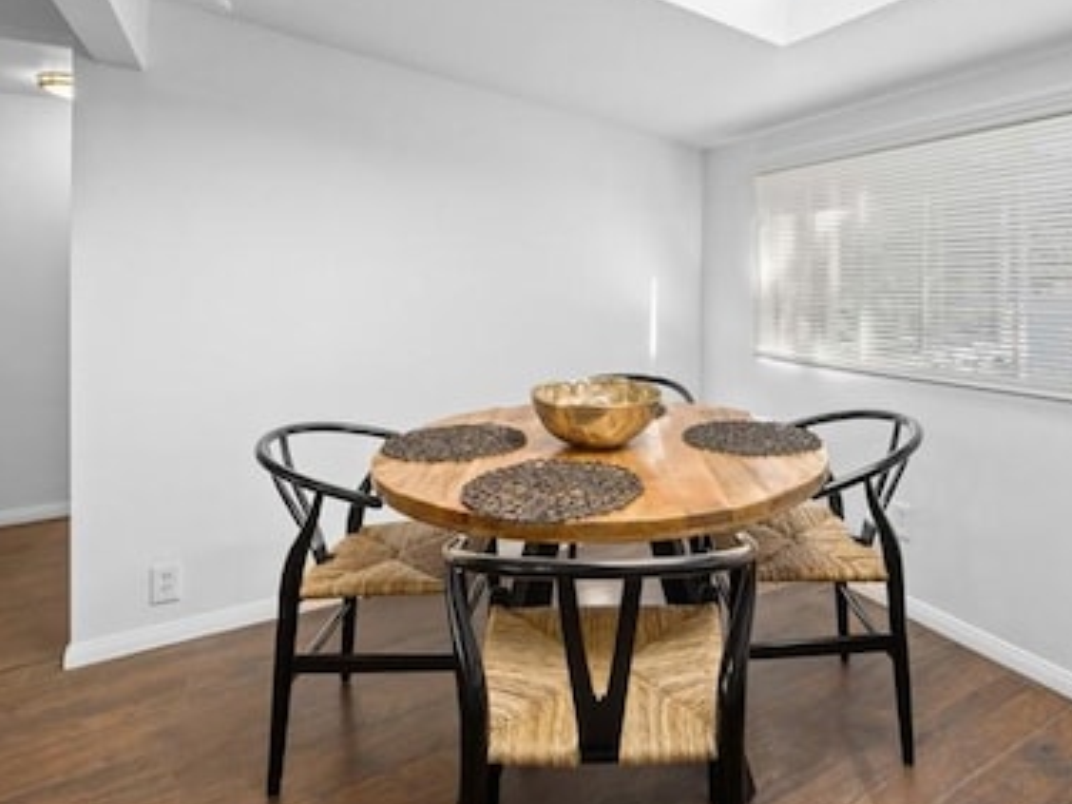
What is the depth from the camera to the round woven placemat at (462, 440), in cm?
179.0
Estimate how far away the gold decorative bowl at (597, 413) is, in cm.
171.6
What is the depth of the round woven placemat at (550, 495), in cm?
138.6
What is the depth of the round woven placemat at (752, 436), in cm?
187.4
